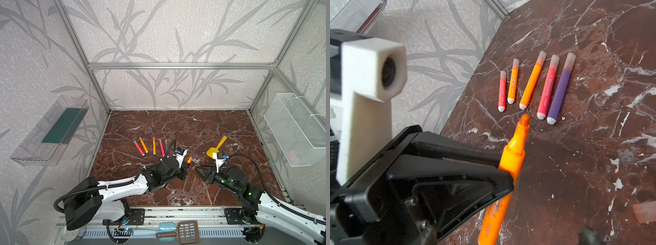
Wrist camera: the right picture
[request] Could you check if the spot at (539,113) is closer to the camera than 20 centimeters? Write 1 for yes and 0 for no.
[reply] 0
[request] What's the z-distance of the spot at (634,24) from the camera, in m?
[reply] Estimated at 0.302 meters.
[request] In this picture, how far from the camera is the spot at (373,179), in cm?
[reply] Somewhere near 13.0 centimeters.
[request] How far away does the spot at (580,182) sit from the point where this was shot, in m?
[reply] 0.250 meters or so.
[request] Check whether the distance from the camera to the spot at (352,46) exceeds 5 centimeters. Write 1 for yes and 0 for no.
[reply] 1
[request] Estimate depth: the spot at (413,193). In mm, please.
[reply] It's roughly 138 millimeters from the lens.
